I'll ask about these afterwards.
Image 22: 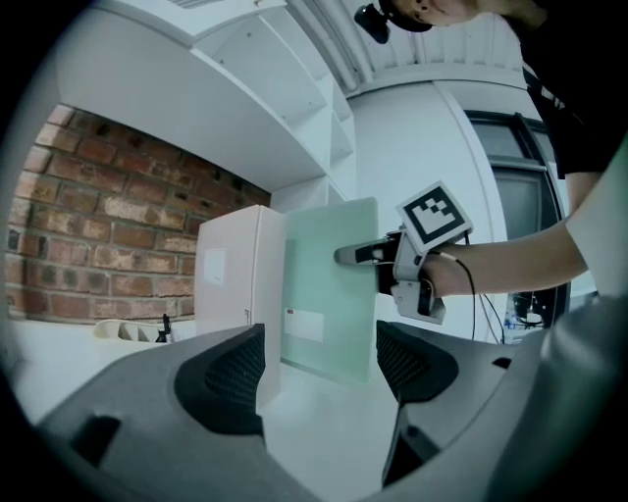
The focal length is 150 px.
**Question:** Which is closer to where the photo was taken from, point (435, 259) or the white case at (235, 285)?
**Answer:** point (435, 259)

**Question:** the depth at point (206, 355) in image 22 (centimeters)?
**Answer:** 4.2

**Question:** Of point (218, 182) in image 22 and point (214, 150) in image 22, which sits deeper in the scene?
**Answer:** point (218, 182) in image 22

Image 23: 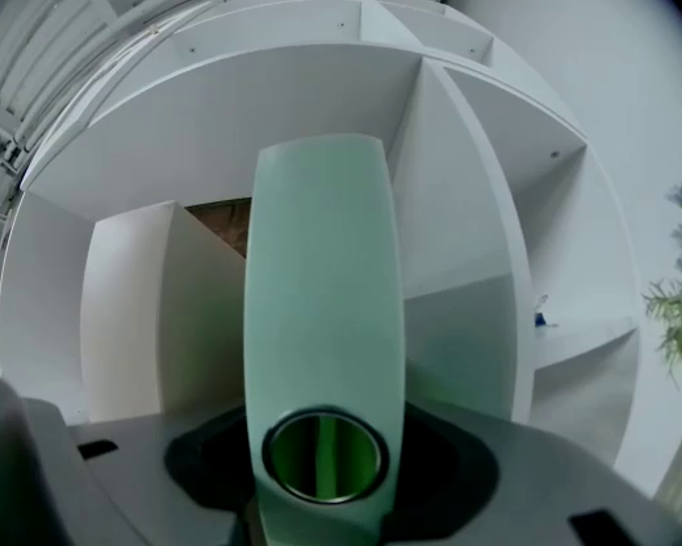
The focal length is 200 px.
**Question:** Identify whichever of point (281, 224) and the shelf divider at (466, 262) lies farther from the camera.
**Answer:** shelf divider at (466, 262)

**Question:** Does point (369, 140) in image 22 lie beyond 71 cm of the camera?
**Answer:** yes

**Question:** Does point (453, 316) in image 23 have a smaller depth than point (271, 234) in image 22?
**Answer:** yes

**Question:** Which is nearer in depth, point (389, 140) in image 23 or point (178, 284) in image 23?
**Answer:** point (178, 284) in image 23

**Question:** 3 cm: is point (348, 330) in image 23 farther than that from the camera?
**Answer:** yes

